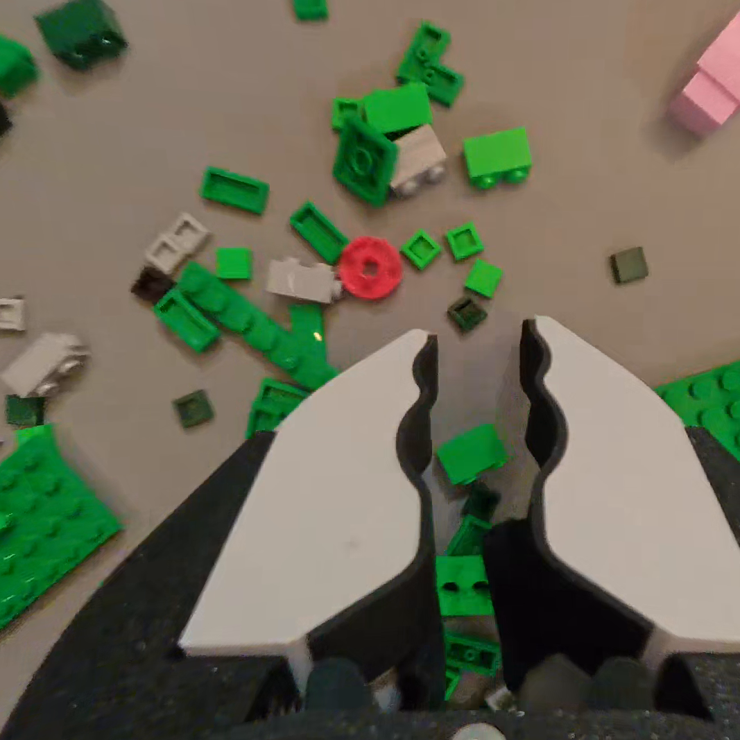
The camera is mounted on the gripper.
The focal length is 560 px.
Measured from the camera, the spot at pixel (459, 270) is 0.148 m away.
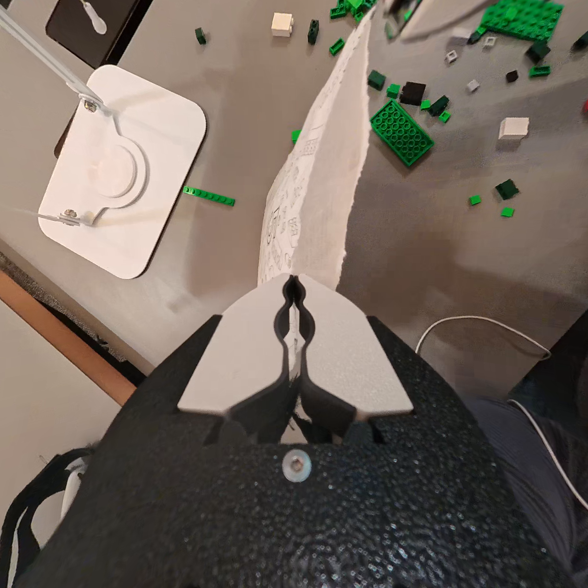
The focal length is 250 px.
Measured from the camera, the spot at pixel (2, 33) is 0.321 m away.
